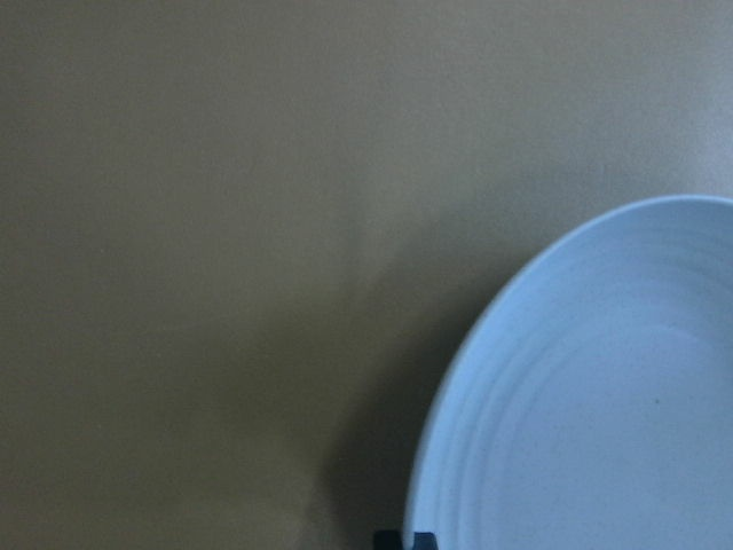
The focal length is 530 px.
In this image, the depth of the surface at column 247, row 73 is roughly 173 millimetres.
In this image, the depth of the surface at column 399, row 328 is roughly 183 millimetres.
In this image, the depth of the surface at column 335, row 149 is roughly 180 millimetres.
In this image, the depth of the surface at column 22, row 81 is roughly 154 millimetres.
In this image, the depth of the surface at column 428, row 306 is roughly 187 millimetres.
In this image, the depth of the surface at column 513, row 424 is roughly 187 millimetres.
